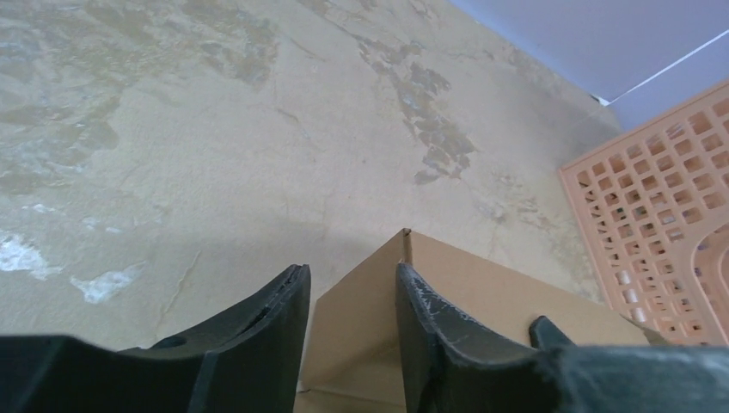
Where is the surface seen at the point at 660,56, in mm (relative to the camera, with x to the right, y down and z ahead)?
(556, -293, 699)

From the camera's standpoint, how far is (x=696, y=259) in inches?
16.50

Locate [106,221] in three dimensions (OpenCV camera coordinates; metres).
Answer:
(-0.133, 0.006, 0.185)

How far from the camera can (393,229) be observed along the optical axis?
0.948 ft

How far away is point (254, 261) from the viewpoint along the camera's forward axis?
0.22 meters

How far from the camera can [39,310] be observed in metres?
0.16

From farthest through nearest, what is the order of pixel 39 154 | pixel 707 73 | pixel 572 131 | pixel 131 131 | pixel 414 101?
pixel 707 73 > pixel 572 131 > pixel 414 101 > pixel 131 131 > pixel 39 154

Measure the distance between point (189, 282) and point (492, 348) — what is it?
0.567 ft

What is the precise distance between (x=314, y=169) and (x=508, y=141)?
285 mm

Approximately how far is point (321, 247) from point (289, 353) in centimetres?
14.3

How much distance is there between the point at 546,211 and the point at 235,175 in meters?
0.35

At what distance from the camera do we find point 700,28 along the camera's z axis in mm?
652

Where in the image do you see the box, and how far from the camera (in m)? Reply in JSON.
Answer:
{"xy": [361, 336], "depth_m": 0.170}

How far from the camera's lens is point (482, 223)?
1.167 feet

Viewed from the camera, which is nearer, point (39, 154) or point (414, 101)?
point (39, 154)

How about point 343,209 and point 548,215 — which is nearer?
point 343,209

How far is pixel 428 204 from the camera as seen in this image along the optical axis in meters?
0.32

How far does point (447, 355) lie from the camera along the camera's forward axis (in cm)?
6.3
